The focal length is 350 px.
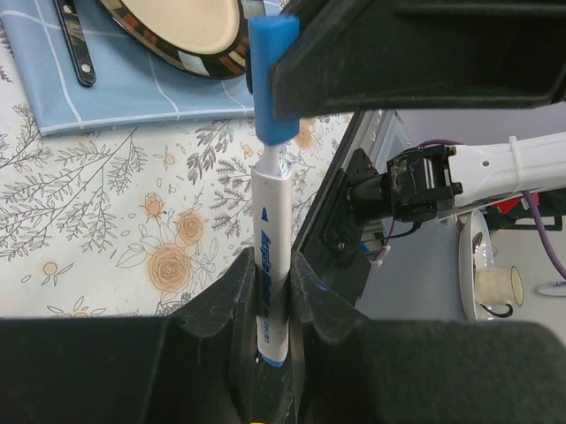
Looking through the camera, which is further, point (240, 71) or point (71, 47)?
point (240, 71)

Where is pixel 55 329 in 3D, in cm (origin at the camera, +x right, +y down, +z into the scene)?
(-2.1, 1.1, 3.3)

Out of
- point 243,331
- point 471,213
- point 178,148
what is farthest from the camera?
point 471,213

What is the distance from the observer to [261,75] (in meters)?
0.083

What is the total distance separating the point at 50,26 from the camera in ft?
0.847

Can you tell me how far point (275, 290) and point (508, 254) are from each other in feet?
9.629

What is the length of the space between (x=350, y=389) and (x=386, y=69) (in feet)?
0.247

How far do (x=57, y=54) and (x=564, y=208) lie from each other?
1.799 m

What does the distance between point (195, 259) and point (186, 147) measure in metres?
0.107

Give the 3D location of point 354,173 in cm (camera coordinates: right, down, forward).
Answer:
(11.8, -6.3, 52.7)

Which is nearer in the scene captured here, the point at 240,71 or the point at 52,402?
the point at 52,402

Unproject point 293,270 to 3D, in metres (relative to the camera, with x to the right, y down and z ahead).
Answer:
(0.006, 0.018, 0.115)

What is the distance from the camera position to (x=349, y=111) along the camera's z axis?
0.090 metres

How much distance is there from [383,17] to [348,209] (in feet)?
1.389

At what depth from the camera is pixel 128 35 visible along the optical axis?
30.2 centimetres

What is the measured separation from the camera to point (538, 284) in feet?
7.272

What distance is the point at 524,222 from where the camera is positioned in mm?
1709

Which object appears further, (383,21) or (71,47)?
(71,47)

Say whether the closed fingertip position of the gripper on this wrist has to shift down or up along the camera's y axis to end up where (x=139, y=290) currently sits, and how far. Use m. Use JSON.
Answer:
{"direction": "down", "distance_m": 0.041}

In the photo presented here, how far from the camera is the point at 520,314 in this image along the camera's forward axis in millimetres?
2156

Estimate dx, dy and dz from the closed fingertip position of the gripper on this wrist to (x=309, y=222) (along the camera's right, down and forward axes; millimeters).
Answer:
(44, -9, 290)

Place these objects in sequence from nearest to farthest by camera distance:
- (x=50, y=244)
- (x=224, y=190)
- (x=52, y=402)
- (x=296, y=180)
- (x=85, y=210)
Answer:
(x=52, y=402) < (x=50, y=244) < (x=85, y=210) < (x=224, y=190) < (x=296, y=180)

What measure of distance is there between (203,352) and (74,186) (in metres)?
0.253

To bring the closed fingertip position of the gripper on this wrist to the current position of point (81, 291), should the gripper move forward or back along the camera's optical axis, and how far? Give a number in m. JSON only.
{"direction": "forward", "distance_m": 0.093}

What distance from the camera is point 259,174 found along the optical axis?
0.098 meters

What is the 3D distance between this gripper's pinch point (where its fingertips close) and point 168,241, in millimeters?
174

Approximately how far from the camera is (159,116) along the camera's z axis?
29.6 centimetres
